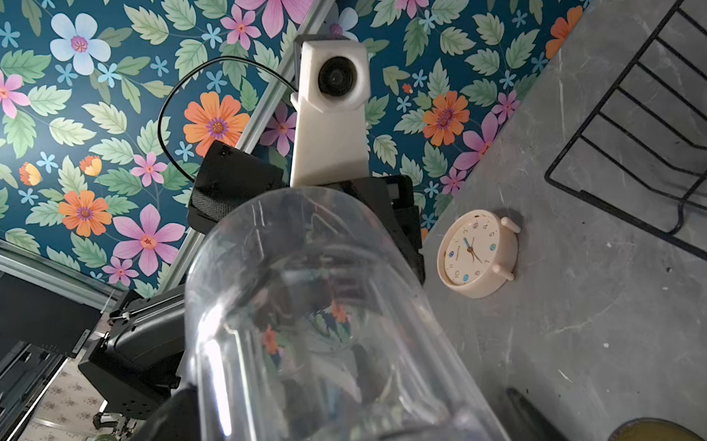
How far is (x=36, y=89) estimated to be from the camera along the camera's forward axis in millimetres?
572

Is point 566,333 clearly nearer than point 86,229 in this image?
Yes

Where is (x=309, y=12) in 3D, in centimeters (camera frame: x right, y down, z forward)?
(-7.1, -32.1, 56.2)

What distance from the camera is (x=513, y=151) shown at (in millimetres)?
605

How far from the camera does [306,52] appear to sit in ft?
0.573

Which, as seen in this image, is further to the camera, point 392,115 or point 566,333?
point 392,115

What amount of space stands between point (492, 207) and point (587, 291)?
0.697ft

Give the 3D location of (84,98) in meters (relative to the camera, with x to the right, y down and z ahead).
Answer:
(-0.465, -0.199, 0.587)

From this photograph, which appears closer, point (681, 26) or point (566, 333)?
point (566, 333)

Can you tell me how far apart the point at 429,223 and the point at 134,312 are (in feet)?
1.923

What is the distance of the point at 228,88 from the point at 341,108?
20.17 inches

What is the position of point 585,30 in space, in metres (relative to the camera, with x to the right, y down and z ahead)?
(0.386, -0.299, 0.582)

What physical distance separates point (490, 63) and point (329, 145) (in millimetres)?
617

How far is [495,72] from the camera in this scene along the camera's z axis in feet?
2.269

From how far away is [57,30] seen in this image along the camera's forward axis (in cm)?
54.7

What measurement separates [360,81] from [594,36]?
0.573 metres

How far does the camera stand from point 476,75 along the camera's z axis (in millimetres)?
688

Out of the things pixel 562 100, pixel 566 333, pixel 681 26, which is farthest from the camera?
pixel 562 100

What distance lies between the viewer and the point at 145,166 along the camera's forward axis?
64.5 cm

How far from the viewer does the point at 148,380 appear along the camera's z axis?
0.426m

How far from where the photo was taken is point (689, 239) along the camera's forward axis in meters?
0.342

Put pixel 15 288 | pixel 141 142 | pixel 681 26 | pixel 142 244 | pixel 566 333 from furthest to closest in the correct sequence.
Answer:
pixel 15 288 → pixel 142 244 → pixel 141 142 → pixel 681 26 → pixel 566 333

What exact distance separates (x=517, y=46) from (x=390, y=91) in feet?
0.850
